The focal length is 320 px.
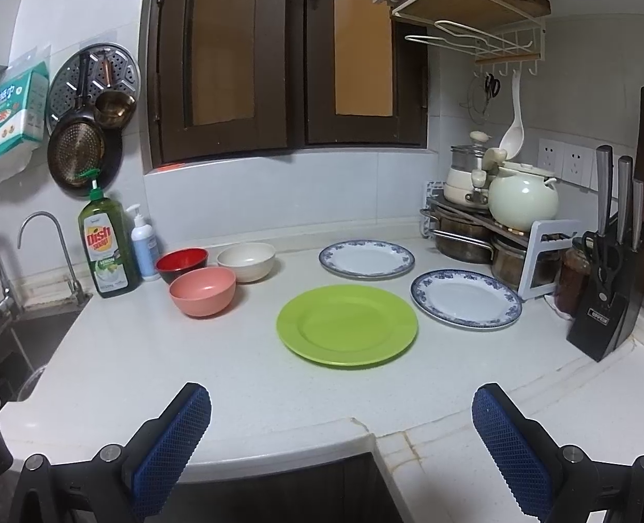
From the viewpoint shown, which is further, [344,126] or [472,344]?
[344,126]

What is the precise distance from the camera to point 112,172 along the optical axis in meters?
0.617

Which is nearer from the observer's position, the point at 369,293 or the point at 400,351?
the point at 400,351

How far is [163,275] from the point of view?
23.13 inches

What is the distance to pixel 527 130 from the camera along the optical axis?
0.625 metres

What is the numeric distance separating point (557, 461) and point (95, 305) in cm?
78.4

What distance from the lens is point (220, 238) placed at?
75.9 centimetres

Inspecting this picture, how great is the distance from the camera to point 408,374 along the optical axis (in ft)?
1.263

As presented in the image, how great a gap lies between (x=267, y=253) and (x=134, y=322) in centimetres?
31.9

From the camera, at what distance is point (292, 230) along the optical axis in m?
0.793

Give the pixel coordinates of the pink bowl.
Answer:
(203, 291)

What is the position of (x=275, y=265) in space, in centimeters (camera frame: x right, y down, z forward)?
(-10.5, 0.8, 72.5)

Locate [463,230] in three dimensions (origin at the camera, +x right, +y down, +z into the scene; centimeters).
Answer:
(32.8, -7.8, 69.5)

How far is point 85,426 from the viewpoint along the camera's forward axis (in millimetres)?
291

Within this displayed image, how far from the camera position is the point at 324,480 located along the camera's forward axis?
323 millimetres

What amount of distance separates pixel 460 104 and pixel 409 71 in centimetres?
16.7

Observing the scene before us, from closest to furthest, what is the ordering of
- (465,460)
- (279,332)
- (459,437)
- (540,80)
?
(465,460)
(459,437)
(279,332)
(540,80)

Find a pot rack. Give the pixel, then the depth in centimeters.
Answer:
(492,225), 57.8 centimeters

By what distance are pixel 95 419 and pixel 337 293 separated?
17.50 inches
